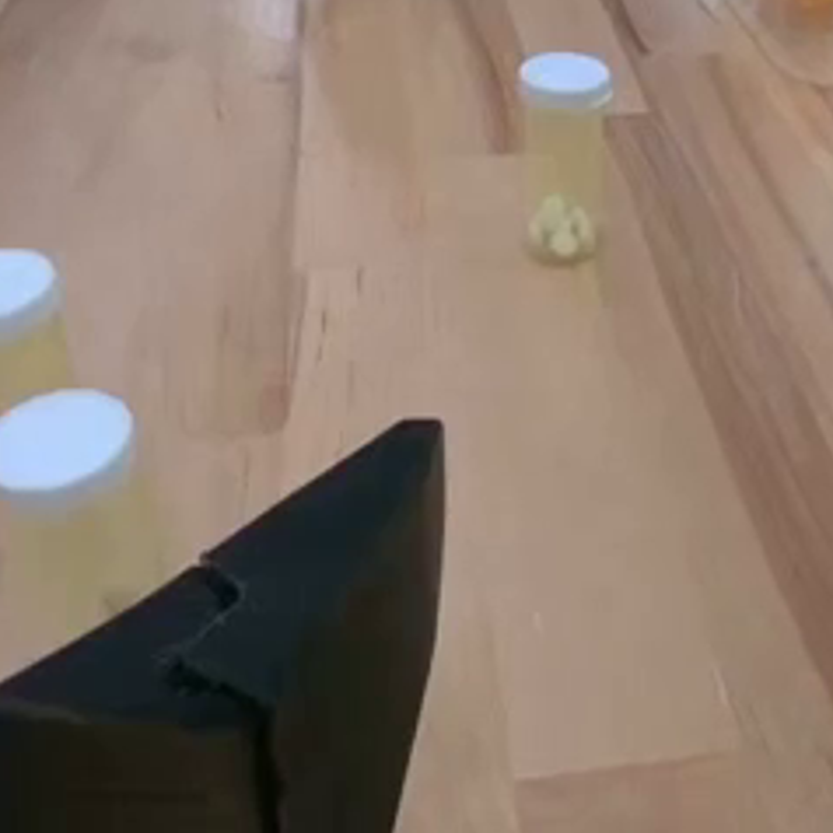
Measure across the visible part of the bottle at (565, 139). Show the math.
True size ≈ 6.6 cm
Edges: (565, 54), (565, 260)
Size in pixels = 260 − 54 = 206 px
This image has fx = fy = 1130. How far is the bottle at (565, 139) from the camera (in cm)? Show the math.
Distance from the camera = focal length × true size ÷ size in pixels = 1130 × 6.6 ÷ 206 = 36.2 cm
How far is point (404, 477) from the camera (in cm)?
8.9
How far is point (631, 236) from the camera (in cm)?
37.7
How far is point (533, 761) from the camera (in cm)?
22.4
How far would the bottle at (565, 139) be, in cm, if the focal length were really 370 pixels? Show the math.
Distance from the camera = focal length × true size ÷ size in pixels = 370 × 6.6 ÷ 206 = 11.9 cm
